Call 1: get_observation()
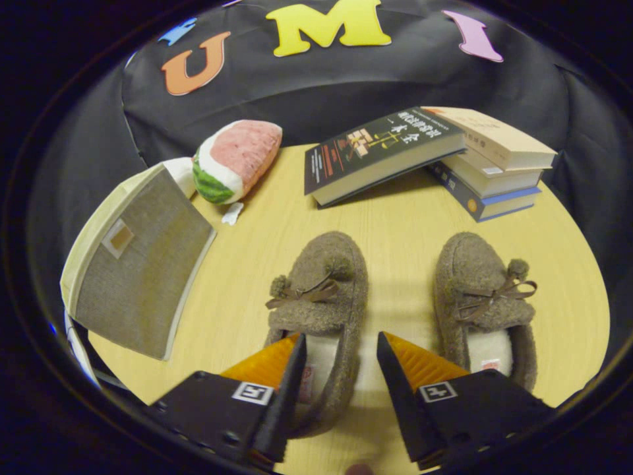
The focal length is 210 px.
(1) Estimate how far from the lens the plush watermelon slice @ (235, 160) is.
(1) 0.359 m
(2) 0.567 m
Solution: 1
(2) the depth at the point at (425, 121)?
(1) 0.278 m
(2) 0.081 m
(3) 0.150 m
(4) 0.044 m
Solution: 1
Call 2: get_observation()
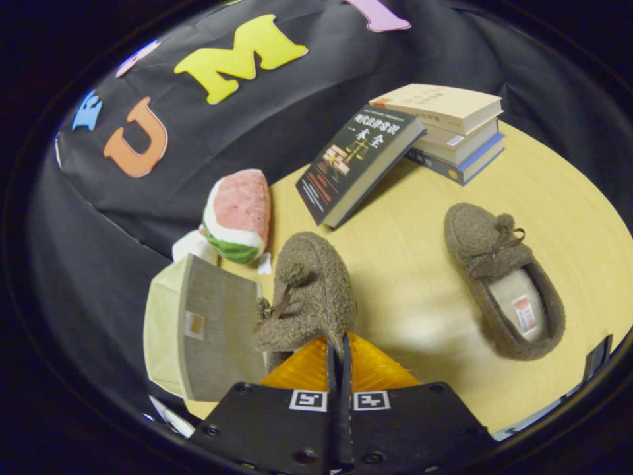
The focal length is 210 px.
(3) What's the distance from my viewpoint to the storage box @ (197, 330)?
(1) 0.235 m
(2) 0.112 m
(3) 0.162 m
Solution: 1
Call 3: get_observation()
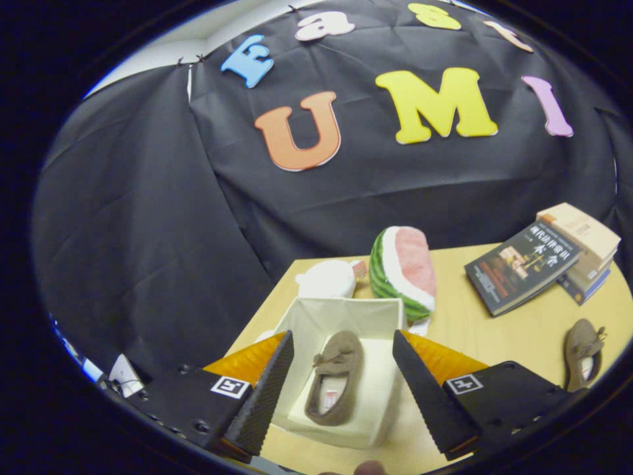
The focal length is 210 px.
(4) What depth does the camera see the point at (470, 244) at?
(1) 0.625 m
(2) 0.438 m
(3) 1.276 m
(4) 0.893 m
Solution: 1
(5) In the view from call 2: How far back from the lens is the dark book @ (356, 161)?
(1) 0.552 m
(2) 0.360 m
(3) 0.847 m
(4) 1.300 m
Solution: 2
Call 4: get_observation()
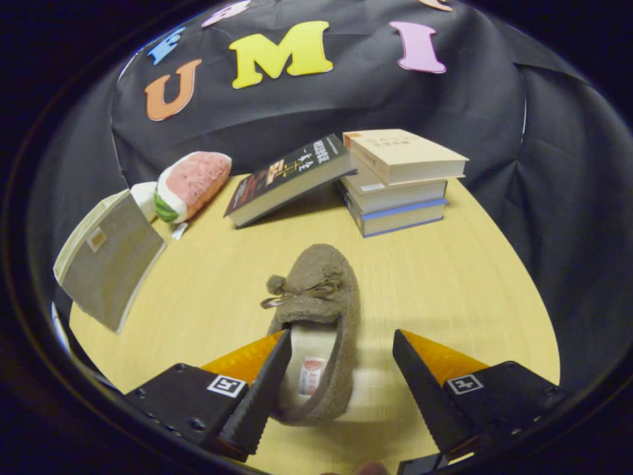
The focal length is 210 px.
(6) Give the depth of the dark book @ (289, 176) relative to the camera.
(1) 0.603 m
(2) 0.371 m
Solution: 2
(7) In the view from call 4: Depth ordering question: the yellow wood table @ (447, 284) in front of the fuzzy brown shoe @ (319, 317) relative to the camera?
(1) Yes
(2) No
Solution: 2
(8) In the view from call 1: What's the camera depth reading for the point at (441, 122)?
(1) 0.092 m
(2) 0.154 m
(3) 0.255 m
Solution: 3
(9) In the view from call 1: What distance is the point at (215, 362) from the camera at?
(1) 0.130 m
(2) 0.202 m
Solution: 2
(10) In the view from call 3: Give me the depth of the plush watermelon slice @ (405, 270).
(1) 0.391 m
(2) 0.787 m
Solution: 1
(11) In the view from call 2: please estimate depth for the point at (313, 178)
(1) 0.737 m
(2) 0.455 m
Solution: 2
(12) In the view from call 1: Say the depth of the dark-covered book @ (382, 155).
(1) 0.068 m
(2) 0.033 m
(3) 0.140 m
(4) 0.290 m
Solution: 4
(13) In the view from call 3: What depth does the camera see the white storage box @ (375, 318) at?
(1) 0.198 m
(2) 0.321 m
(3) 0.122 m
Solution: 2
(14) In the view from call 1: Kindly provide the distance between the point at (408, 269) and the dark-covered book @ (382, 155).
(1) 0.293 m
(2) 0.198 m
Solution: 2
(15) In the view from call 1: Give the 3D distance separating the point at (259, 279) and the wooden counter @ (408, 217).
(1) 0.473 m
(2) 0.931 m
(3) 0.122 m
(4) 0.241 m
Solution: 4
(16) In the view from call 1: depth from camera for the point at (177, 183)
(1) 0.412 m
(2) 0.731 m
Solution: 1
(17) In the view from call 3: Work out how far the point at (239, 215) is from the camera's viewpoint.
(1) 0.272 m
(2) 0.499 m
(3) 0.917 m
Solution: 3
